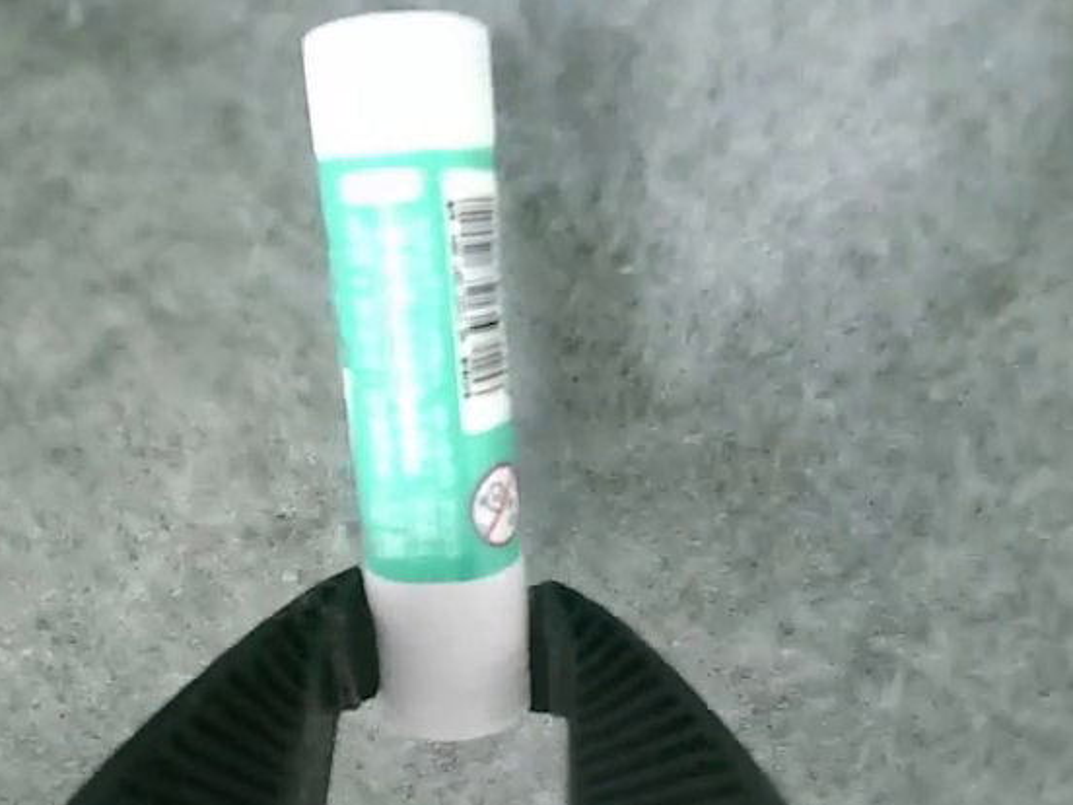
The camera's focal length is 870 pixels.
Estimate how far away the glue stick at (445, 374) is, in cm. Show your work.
Actual span ≈ 2.1 cm
Edge pixels: (344, 381), (506, 370)
Span in pixels = √((506 - 344)² + (381 - 370)²) = 162 px
Distance from the camera = focal length × actual span / span in pixels = 870 × 2.1 / 162 = 11.3 cm
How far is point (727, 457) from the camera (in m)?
0.153
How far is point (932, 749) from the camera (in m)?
0.179
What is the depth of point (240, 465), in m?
0.153
